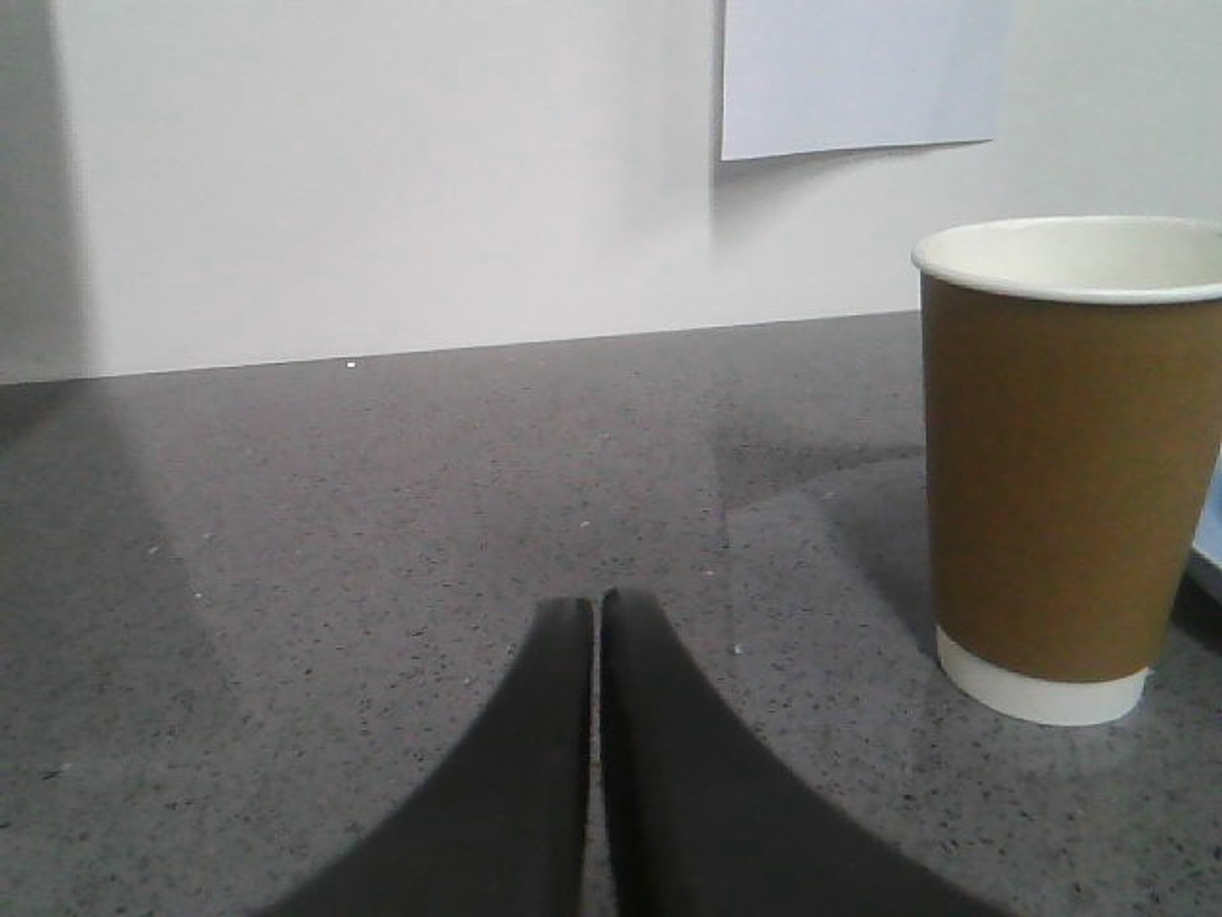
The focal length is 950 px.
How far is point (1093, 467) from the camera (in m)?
0.24
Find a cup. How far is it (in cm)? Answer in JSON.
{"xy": [1072, 329], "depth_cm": 22.8}
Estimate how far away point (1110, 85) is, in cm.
63.0
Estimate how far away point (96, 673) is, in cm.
30.9
